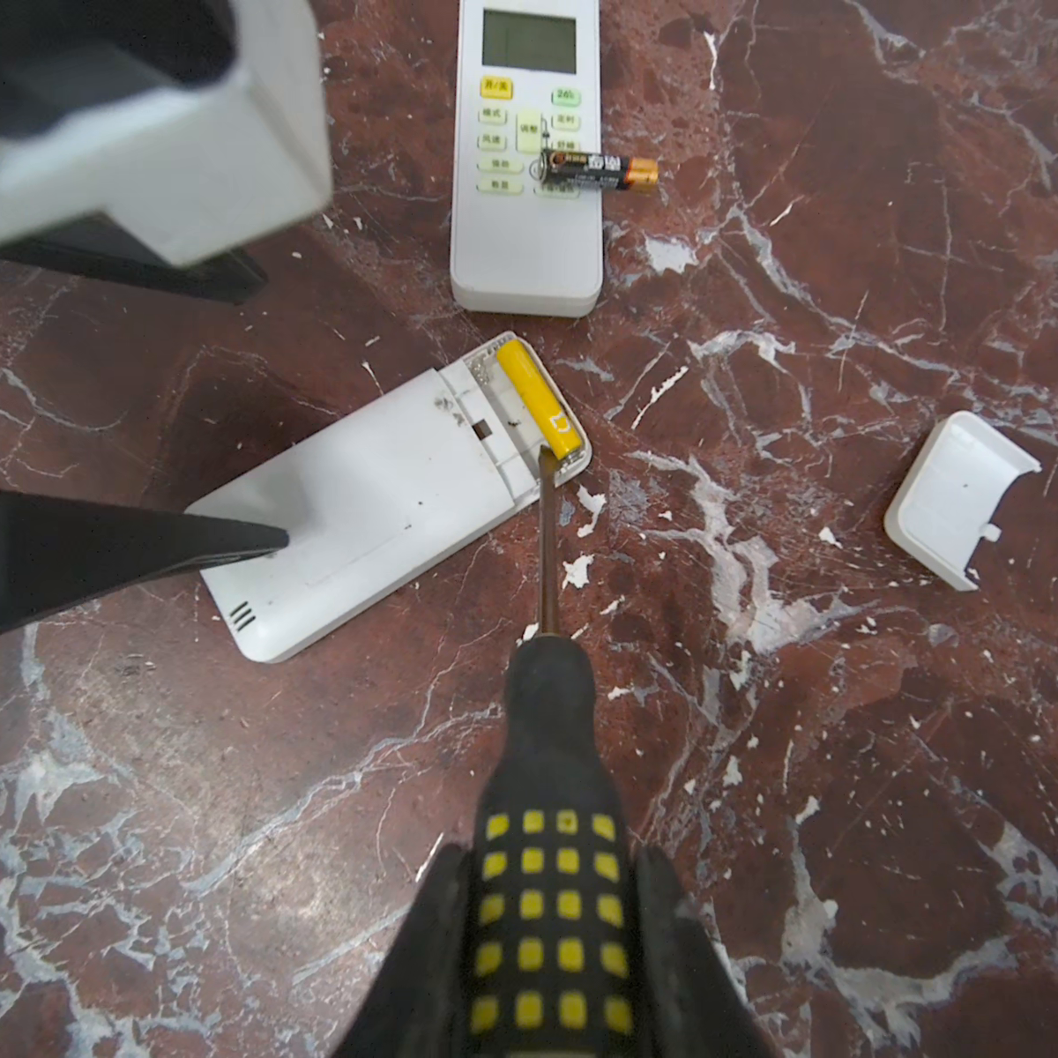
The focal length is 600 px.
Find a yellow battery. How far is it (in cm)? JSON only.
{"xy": [516, 361], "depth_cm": 20.7}
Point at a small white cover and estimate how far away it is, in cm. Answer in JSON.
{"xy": [968, 465], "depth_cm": 22.5}
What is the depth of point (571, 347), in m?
0.23
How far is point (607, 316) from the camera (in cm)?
22.9
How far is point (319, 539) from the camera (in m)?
0.19
